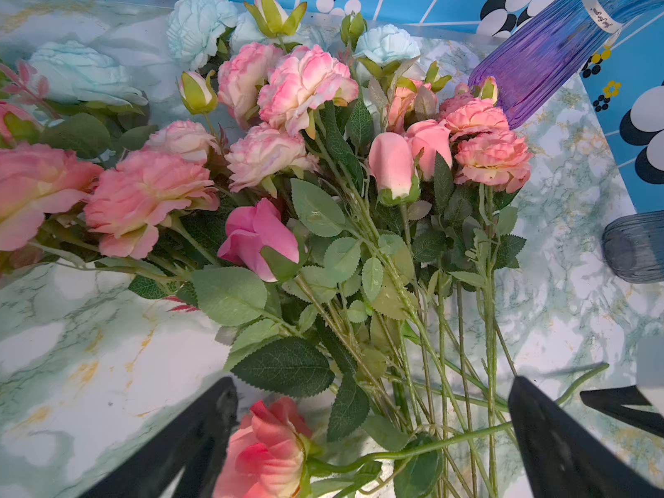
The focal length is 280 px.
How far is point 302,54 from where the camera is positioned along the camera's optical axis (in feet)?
0.664

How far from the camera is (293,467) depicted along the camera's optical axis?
0.694ft

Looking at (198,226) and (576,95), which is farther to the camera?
(576,95)

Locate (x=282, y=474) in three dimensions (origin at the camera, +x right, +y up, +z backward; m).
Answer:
(-0.032, -0.146, -0.208)

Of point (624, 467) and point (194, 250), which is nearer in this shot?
point (624, 467)

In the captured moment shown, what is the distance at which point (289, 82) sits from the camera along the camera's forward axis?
0.200 meters

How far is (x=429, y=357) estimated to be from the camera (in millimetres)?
304

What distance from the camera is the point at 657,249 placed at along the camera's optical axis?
1.142ft

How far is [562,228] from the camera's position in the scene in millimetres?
397

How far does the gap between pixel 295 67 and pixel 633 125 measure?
726mm

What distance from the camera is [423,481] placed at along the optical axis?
0.226 m

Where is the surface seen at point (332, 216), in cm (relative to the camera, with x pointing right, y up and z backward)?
(0.3, 2.6, -23.0)

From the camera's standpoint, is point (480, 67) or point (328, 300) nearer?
point (328, 300)

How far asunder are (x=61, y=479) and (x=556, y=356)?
0.501 meters

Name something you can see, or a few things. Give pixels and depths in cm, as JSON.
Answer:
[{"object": "pink flowers", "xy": [141, 194], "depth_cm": 18.3}]

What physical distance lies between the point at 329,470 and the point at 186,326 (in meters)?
0.162

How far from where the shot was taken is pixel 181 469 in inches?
3.23

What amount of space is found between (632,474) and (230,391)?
108 millimetres
